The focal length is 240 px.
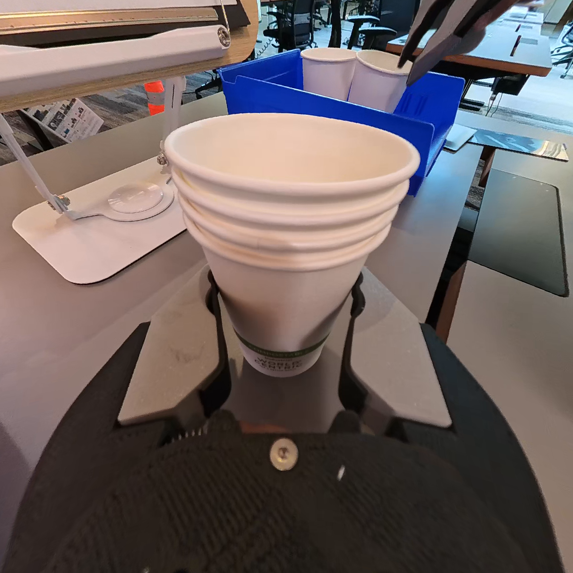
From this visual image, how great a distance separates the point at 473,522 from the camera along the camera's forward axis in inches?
1.63

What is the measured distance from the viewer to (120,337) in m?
0.20

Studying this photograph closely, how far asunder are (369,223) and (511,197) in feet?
1.40

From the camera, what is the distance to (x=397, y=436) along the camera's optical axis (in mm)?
61

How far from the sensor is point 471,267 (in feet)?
0.86

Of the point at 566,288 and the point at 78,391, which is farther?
the point at 566,288

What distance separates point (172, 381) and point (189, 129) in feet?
0.29

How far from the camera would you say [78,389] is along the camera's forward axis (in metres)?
0.17

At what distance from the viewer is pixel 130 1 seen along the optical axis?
0.548ft

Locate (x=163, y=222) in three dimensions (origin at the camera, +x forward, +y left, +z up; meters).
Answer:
(0.280, 0.143, 0.075)

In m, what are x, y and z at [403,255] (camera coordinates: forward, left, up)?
(0.269, -0.131, 0.035)

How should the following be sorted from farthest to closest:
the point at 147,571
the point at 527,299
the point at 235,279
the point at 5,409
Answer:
the point at 527,299 > the point at 5,409 > the point at 235,279 > the point at 147,571

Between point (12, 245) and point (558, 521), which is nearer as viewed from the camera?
point (558, 521)

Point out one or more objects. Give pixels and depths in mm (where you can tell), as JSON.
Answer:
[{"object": "blue bin", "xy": [325, 96]}, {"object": "grey table", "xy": [62, 325], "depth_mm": 201}, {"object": "wood-edged board", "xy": [93, 77], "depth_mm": 156}, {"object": "black mat", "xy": [520, 235], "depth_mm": 297}, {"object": "round lens", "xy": [135, 199], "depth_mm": 293}]

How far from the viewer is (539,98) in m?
3.15

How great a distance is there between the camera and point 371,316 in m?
0.09

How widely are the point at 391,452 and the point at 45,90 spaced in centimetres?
24.9

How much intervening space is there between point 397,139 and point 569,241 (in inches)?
14.38
